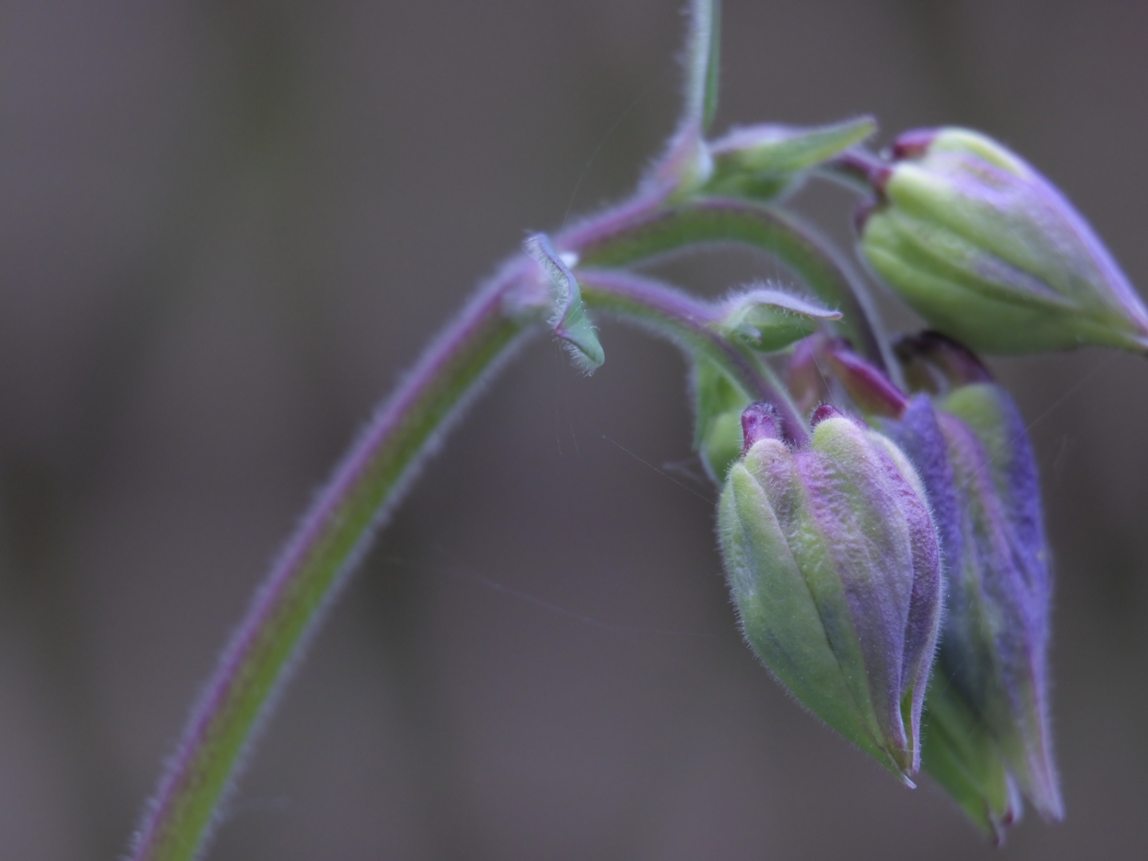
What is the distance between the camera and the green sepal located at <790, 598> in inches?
2.7 inches.

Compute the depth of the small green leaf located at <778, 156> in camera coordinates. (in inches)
3.3 inches.

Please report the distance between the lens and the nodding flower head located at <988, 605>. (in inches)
3.0 inches.

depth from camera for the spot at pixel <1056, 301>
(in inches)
3.1 inches.

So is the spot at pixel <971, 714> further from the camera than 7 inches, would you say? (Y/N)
N.

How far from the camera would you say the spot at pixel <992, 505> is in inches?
3.0 inches.

